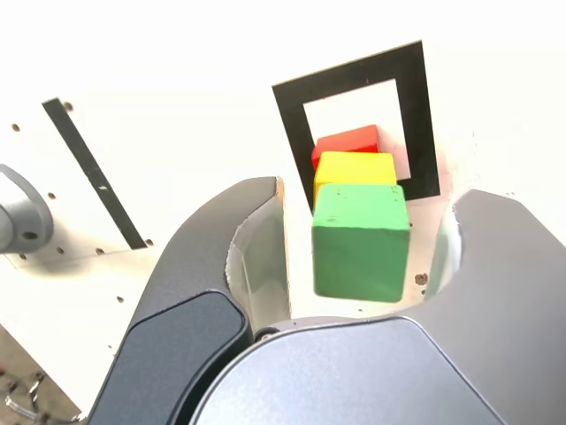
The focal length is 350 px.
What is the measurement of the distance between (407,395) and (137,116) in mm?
274

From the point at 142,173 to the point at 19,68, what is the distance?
0.121 meters

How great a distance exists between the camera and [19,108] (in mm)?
287

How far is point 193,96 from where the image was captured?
0.252m

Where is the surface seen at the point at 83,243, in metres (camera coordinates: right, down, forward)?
(-0.204, 0.032, 0.355)

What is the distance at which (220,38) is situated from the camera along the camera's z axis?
0.747ft

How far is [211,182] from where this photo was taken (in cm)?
28.6

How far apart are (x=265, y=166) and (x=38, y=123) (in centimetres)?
20.0

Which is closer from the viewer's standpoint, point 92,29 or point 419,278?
point 92,29

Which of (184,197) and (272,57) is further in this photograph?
(184,197)

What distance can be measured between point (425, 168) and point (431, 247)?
0.069 m

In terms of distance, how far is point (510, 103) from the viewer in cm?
21.2

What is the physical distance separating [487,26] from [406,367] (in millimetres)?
217

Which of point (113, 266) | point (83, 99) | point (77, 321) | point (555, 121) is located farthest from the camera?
point (77, 321)

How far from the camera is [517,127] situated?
218mm

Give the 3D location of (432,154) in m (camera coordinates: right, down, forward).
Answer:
(0.105, -0.040, 0.238)

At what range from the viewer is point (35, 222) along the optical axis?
334mm

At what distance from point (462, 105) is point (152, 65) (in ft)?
0.700

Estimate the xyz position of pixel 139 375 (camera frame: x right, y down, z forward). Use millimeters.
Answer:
(-25, 29, 60)

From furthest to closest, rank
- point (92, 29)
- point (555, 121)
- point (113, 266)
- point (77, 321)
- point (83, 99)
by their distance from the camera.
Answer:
point (77, 321) → point (113, 266) → point (83, 99) → point (92, 29) → point (555, 121)

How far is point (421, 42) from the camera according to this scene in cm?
20.5

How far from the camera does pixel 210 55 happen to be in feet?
0.770
